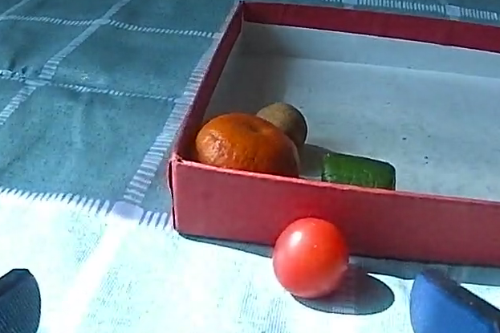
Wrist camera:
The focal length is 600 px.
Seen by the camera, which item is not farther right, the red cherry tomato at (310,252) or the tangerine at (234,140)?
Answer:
the tangerine
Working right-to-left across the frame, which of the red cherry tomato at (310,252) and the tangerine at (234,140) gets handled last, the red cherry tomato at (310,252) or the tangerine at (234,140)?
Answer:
the tangerine
